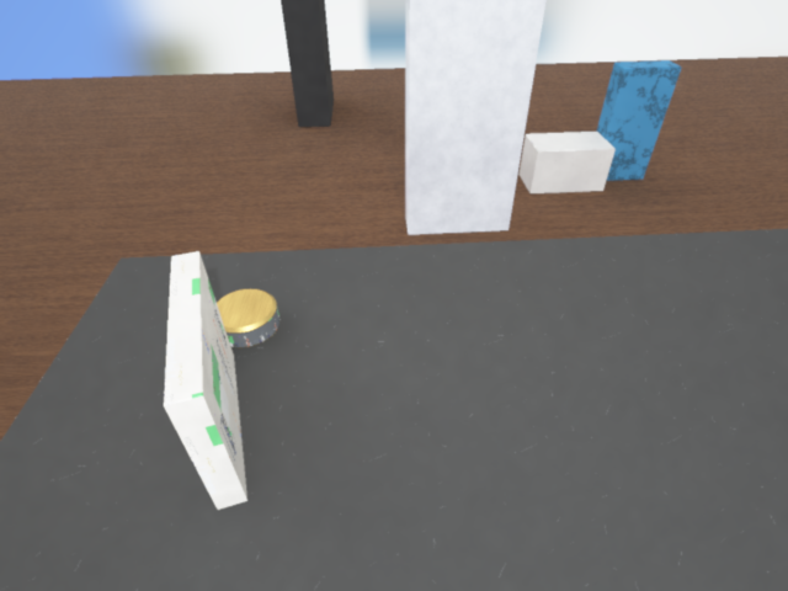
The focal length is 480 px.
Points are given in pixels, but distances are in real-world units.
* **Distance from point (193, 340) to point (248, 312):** 22 cm
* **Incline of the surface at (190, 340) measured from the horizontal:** 0°
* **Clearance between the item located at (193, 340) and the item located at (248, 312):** 1 cm
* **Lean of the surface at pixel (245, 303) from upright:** 90°
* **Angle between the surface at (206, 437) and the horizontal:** 90°
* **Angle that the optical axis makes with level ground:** 40°
